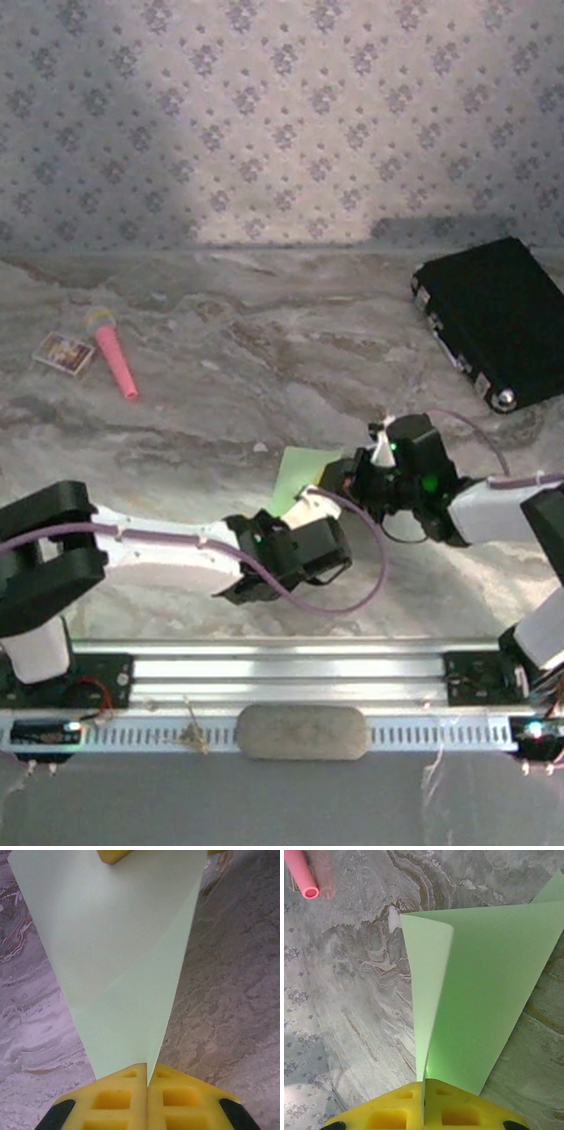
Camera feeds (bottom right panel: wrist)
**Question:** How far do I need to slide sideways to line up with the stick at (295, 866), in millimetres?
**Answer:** 168 millimetres to the left

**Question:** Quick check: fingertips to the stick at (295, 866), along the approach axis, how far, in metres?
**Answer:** 0.312 metres

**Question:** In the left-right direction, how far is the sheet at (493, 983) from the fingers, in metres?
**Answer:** 0.026 metres to the right

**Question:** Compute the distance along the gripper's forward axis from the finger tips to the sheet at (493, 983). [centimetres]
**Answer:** 2.0 centimetres

